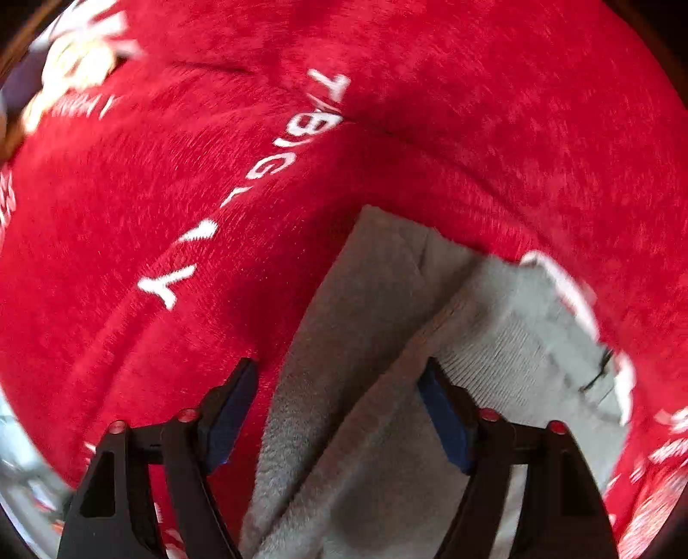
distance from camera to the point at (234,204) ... 158 mm
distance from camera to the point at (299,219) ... 155 mm
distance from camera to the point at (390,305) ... 123 mm
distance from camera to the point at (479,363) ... 115 mm
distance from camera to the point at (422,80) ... 88 mm
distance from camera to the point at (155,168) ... 149 mm
